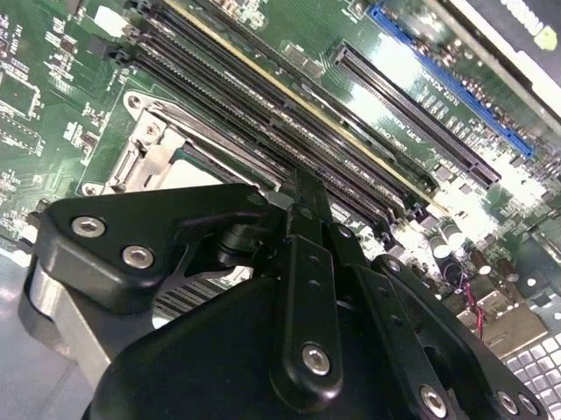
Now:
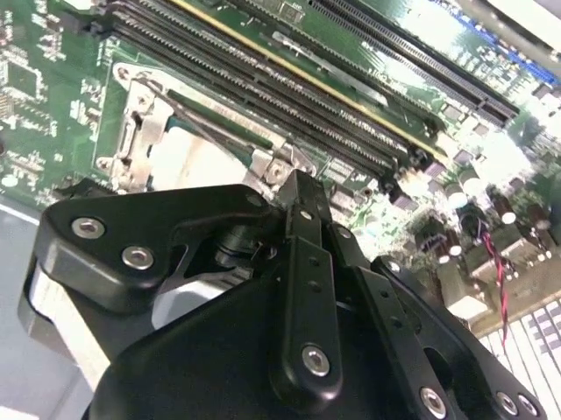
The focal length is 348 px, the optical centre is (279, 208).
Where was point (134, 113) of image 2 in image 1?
[138, 141]
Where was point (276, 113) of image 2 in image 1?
[285, 156]
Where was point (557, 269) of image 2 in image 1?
[524, 320]
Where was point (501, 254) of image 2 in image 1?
[477, 302]
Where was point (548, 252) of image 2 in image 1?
[516, 303]
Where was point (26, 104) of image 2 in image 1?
[14, 120]
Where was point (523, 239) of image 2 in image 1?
[496, 290]
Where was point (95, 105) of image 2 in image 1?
[95, 129]
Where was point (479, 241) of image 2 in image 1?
[459, 289]
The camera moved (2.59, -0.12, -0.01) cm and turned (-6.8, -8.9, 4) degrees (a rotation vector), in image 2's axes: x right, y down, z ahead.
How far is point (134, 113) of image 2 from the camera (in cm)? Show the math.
Same point in image 1: (138, 141)
Lens distortion: small
Corrected for the turn = (138, 141) rotated by (6.8, 8.9, -4) degrees = (189, 110)
Parallax in x = 189 − 134 = 55 px
Pixels from centre = 189 − 279 = -90 px
Depth = (focal length × move right − pixels from centre × move ahead) ÷ parallax = (348 × 2.59 − (-90) × (-0.01)) ÷ 55 = (901.32 − 0.9) ÷ 55 = 900.42 ÷ 55 = 16.4 cm
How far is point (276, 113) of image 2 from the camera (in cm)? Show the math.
Same point in image 1: (285, 156)
Lens distortion: small
Corrected for the turn = (285, 156) rotated by (6.8, 8.9, -4) degrees = (335, 109)
Parallax in x = 335 − 276 = 59 px
Pixels from centre = 335 − 279 = 56 px
Depth = (focal length × move right − pixels from centre × move ahead) ÷ parallax = (348 × 2.59 − 56 × (-0.01)) ÷ 59 = (901.32 − (-0.56)) ÷ 59 = 901.88 ÷ 59 = 15.3 cm
